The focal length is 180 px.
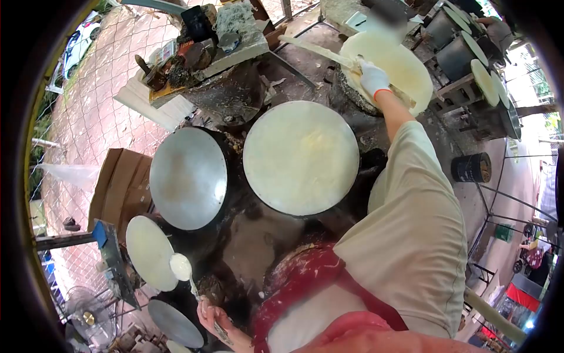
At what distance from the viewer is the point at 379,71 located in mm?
417

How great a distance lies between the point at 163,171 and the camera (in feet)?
1.825

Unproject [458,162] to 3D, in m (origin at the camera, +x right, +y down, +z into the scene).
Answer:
(1.757, -0.274, 1.319)

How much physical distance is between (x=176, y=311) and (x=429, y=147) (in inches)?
42.08

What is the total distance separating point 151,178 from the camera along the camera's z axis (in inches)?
22.50

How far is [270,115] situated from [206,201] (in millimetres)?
372

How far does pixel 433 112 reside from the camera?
135.2 cm

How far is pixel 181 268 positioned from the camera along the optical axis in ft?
1.419

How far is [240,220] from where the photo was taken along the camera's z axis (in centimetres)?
137.3

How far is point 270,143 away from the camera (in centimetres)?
58.4

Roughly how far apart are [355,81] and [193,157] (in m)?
0.618

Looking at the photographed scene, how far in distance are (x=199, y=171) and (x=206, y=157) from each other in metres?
0.056

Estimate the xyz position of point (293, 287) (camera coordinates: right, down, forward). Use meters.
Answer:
(-0.001, 0.193, 0.316)

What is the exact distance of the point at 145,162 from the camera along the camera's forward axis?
3.529ft

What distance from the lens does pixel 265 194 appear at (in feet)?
1.936

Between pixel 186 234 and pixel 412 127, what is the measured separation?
3.614 ft

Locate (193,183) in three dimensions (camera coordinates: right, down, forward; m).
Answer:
(-0.355, -0.017, 0.570)
